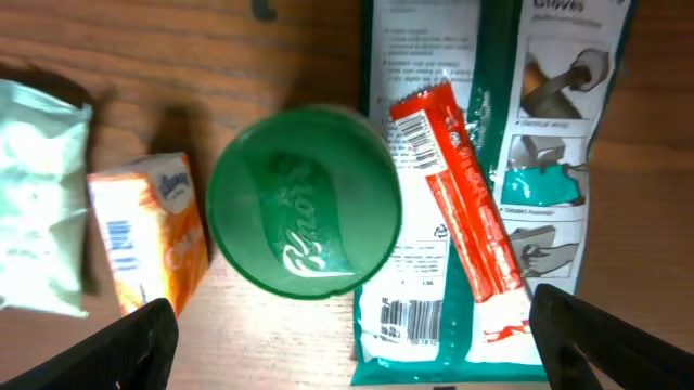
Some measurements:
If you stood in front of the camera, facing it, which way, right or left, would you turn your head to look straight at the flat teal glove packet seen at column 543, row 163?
left
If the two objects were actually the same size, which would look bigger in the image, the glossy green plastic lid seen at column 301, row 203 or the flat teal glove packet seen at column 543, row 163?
the glossy green plastic lid
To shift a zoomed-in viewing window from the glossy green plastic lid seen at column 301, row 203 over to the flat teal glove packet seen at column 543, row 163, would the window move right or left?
right
